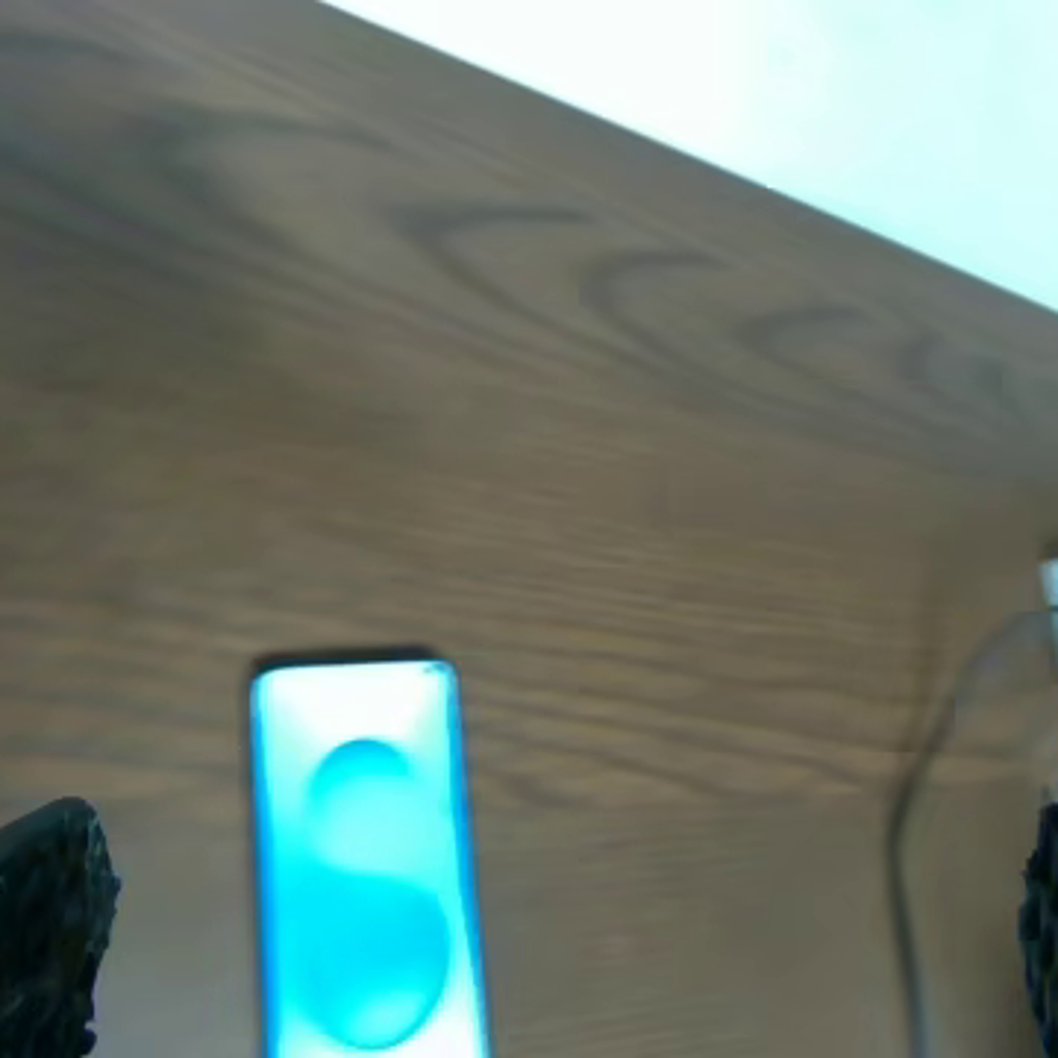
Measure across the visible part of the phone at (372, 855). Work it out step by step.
Actual span ≈ 7.5 cm
Endpoints: (256, 861), (471, 851)
Apparent span = √((471 - 256)² + (861 - 851)²) = 215 px
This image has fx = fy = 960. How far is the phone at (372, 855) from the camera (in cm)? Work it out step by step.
Depth = focal length × actual span / apparent span = 960 × 7.5 / 215 = 33.5 cm
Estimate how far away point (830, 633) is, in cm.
49.9
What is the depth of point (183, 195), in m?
0.364
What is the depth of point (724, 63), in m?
0.478
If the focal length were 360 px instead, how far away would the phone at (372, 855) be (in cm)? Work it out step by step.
Depth = focal length × actual span / apparent span = 360 × 7.5 / 215 = 12.6 cm
